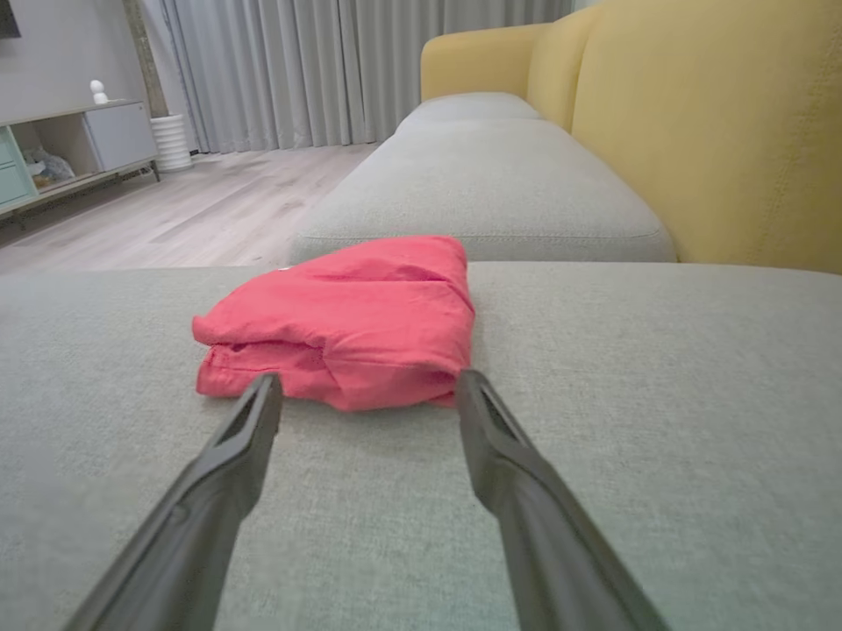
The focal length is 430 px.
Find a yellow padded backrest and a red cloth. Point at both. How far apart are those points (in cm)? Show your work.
Yellow padded backrest: at (750, 106), depth ≈ 46.4 cm
Red cloth: at (352, 322), depth ≈ 22.1 cm
Difference across the image ≈ 51.2 cm
Depth difference = 46.4 − 22.1 = 24.3 cm
Distance = √(difference across the image² + depth difference²) = √(51.2² + 24.3²) = 56.7 cm
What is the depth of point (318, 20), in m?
3.121
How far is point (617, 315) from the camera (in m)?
0.301
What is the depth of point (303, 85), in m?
3.372
